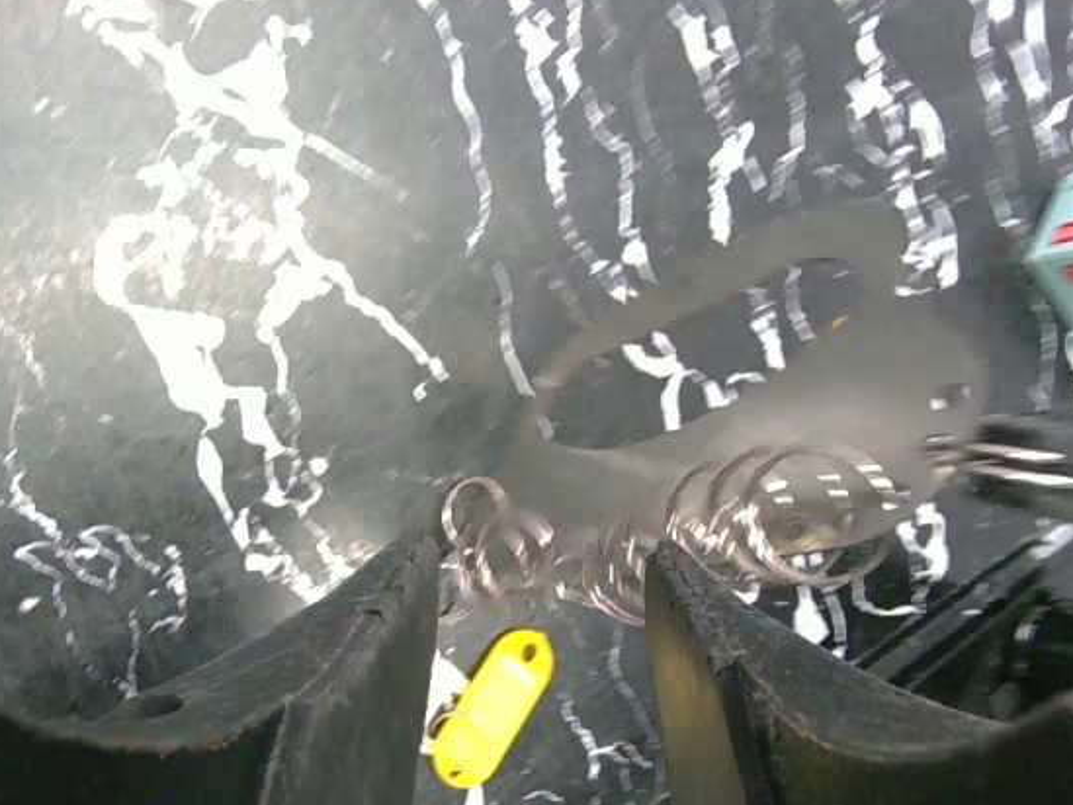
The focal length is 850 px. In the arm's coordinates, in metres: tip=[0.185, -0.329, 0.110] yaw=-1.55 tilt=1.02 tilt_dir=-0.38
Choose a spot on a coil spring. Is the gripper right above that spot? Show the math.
Coil spring: pixel (513, 561)
Spot straight below the gripper: (354, 526)
Error right in the image ≈ 0.048 m
Error up in the image ≈ -0.011 m
Image right, in the arm's axes = (cos(yaw), sin(yaw)) = (cos(-1.55), sin(-1.55)) = (0.021, -1.000)
Image up, in the arm's axes = (-sin(yaw), cos(yaw)) = (1.000, 0.021)
Move = error right * image right + error up * image up = 0.048 * (0.021, -1.000) + (-0.011) * (1.000, 0.021) = (-0.010, -0.048) m
New position = tip + move = (0.185, -0.329) + (-0.010, -0.048) = (0.175, -0.377) m
Distance to move = sqrt((-0.010)^2 + (-0.048)^2) = 0.049 m
Lined up (within 0.02 m)? 0.049 >= 0.02, so no
